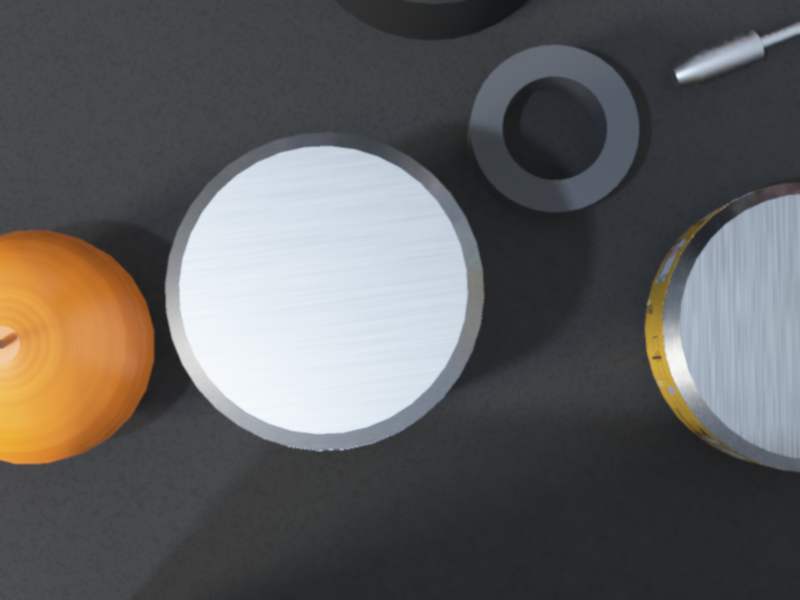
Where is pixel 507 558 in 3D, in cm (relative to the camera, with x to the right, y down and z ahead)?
(3.4, 8.1, 39.0)

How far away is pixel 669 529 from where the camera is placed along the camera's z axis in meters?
0.390

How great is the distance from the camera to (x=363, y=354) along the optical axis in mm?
283

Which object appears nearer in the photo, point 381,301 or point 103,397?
point 381,301

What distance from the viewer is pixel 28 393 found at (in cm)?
33.3

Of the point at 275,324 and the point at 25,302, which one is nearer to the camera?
the point at 275,324

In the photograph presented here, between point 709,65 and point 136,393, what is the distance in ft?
0.663

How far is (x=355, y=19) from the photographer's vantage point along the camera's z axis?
0.400 meters

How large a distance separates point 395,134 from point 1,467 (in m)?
0.163

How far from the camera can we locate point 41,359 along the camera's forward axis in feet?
1.090

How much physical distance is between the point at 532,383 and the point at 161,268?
0.123m

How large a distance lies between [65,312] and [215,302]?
0.071 m

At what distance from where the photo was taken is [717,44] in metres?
0.391

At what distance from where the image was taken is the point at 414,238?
285mm

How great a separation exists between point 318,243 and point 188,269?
30 millimetres

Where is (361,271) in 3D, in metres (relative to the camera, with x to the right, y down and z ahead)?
(-0.009, -0.007, 0.285)

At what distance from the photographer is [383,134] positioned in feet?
1.304

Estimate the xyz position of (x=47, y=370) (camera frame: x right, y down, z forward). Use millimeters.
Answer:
(-94, 19, 333)

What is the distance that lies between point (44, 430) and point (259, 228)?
99 millimetres

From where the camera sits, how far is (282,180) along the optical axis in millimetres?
286
